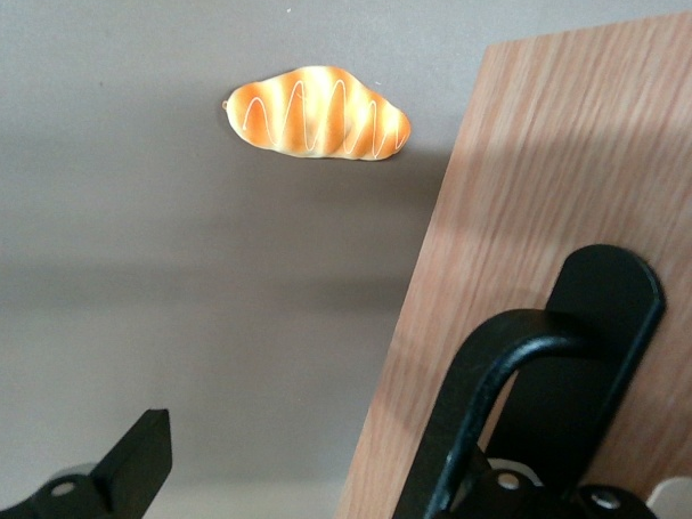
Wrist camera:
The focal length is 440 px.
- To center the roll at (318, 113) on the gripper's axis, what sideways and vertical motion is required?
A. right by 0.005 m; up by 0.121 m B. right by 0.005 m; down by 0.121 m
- A
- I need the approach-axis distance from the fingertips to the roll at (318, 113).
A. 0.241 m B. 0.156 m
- B
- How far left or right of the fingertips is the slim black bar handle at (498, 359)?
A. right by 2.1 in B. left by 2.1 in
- A
